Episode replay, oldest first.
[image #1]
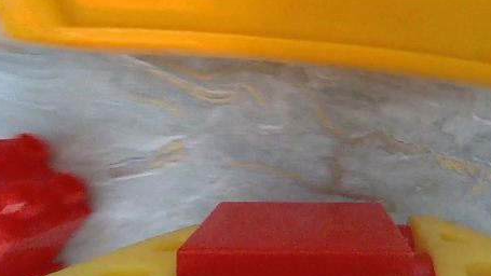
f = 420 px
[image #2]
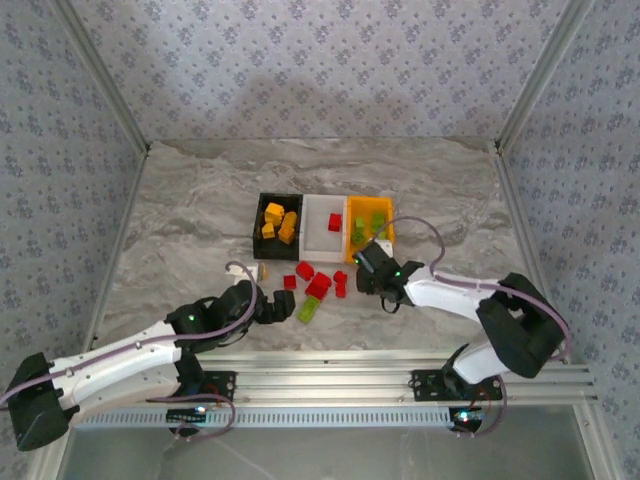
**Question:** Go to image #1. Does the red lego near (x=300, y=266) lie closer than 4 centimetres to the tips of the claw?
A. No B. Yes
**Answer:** B. Yes

